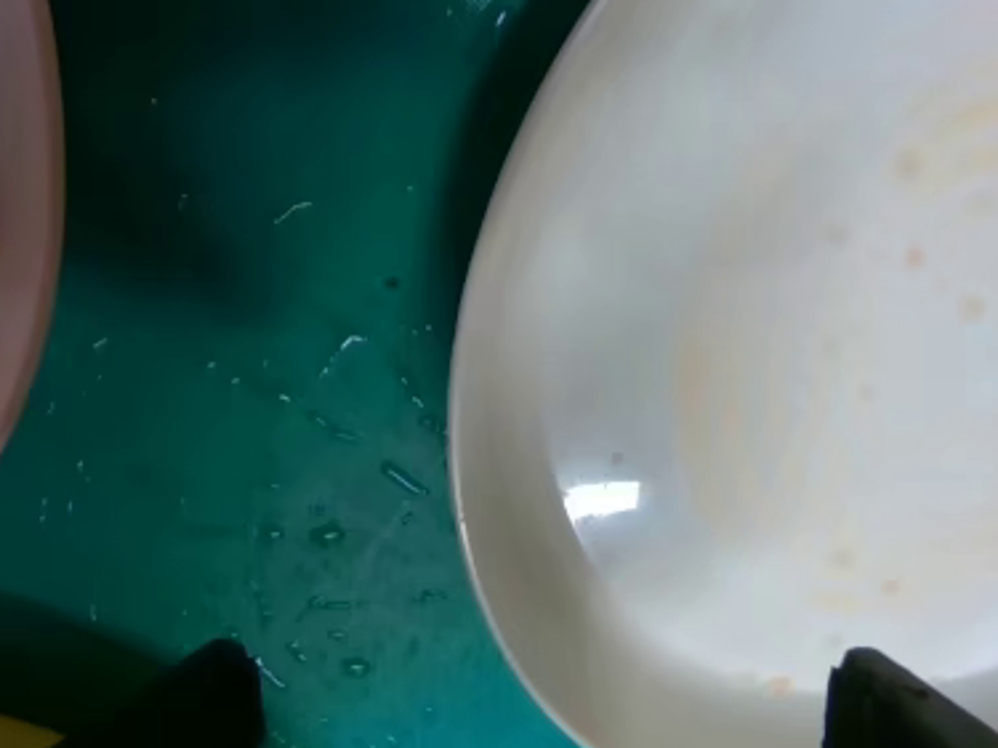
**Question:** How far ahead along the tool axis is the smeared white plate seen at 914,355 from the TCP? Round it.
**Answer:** 0.06m

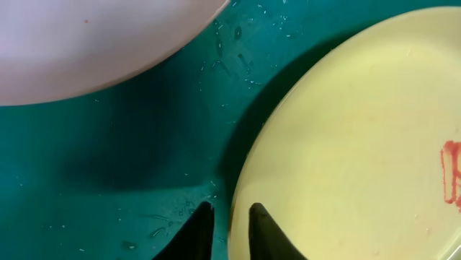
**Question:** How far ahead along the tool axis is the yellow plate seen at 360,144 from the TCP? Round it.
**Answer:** 0.04m

